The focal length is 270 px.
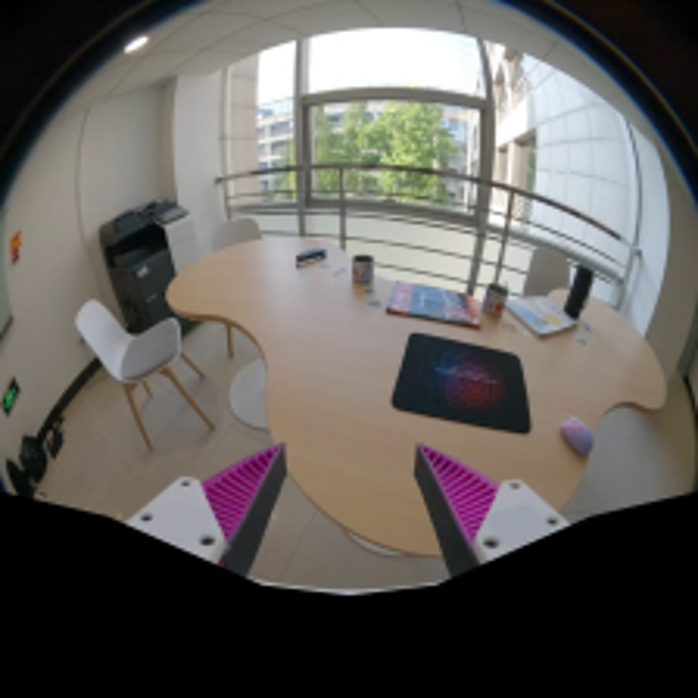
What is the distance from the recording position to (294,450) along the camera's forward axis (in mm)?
430

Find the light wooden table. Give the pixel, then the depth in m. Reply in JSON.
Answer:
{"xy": [328, 391], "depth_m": 0.536}

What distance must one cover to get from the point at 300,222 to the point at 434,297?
1.88 meters

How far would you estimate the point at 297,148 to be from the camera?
1.84 meters

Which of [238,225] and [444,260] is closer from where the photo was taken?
[238,225]

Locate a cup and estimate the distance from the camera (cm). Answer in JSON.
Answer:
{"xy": [363, 272], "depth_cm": 87.6}

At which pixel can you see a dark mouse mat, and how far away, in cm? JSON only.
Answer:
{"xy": [462, 381], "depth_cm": 54.8}

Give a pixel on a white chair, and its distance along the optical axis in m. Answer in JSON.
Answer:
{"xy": [132, 350], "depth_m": 1.084}

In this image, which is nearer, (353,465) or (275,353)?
(353,465)

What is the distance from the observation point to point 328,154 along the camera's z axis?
6.026 ft

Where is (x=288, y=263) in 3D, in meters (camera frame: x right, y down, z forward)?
(-0.253, -0.350, 1.071)

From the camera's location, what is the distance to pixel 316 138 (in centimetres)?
177.8

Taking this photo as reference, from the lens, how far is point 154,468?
103.6 cm

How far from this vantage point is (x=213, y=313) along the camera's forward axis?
78.1 centimetres

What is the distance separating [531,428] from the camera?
1.442ft

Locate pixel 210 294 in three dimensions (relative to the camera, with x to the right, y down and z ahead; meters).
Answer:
(-0.502, -0.194, 0.881)

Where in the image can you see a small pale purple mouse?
(578, 434)

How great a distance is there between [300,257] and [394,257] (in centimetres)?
130.6

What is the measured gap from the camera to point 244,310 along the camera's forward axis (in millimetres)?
785

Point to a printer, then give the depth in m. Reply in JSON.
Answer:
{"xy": [144, 260], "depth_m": 1.389}

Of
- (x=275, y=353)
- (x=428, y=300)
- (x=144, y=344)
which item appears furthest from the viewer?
(x=144, y=344)

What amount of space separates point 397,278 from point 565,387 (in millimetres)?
1887

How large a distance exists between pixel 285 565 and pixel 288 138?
3.00 metres
